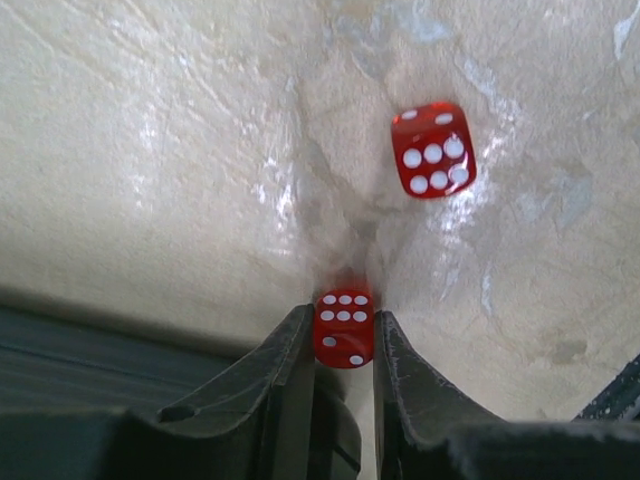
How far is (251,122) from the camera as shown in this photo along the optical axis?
0.409ft

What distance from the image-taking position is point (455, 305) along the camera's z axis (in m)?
0.153

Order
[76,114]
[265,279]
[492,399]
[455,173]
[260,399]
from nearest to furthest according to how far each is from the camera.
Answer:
[260,399] → [455,173] → [76,114] → [265,279] → [492,399]

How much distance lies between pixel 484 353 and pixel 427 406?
0.099 metres

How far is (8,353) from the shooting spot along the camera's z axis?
0.498 feet

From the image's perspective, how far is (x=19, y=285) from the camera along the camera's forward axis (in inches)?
6.63

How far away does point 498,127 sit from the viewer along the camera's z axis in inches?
4.60

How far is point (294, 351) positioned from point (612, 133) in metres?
0.094

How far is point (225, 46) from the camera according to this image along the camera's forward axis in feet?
0.375

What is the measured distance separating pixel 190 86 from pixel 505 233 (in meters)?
0.093

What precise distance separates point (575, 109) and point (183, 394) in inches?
5.36

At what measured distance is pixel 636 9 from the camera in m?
0.097

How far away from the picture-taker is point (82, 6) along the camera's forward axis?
0.113 metres

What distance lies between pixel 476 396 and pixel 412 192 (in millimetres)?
105

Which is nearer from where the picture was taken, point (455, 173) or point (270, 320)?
point (455, 173)

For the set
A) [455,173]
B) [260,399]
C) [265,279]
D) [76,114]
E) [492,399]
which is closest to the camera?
[260,399]

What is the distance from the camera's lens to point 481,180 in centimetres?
12.6

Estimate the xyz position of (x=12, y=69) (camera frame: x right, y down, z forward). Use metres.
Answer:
(-0.074, -0.041, 0.125)

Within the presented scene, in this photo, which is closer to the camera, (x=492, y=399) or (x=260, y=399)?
(x=260, y=399)

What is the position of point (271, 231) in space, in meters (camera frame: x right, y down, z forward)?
(-0.014, -0.002, 0.144)

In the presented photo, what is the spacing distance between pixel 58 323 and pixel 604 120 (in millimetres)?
172

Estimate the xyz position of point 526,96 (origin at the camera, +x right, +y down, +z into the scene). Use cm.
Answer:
(5.0, -3.5, 11.1)

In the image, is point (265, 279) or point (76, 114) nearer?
point (76, 114)
